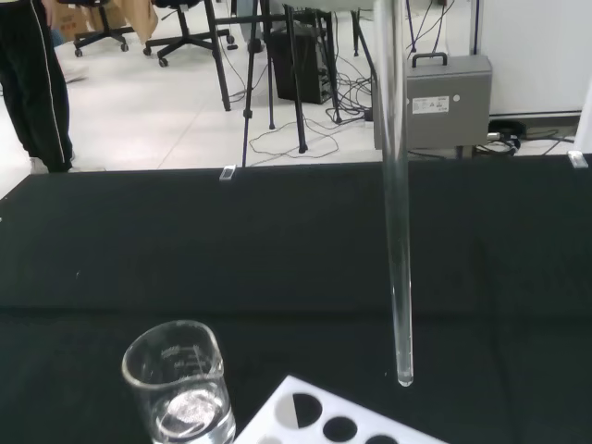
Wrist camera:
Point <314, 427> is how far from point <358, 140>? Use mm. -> 2413 mm
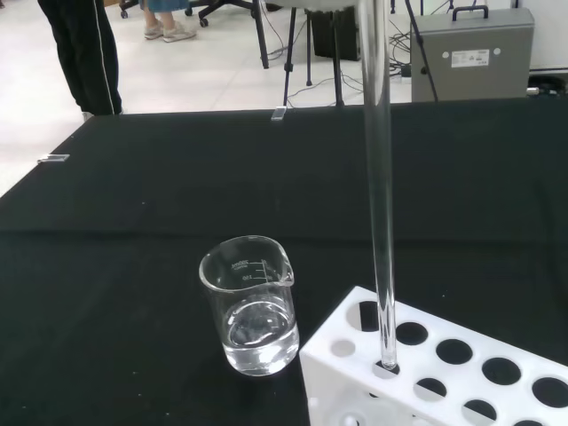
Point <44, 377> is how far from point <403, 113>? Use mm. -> 590 mm
